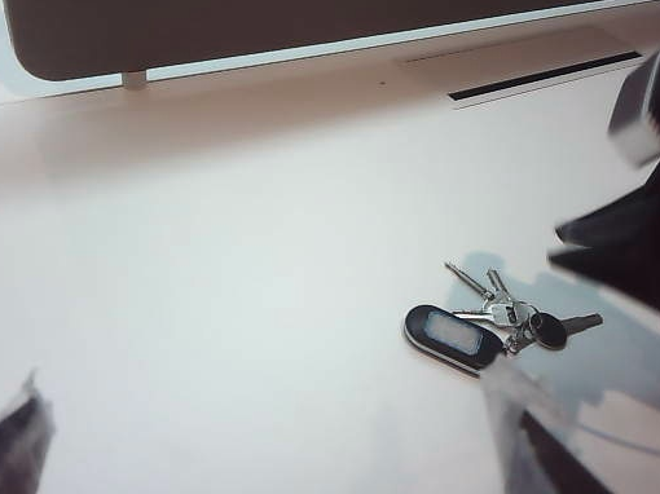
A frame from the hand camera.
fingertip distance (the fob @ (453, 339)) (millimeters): 317
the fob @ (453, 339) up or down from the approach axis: down
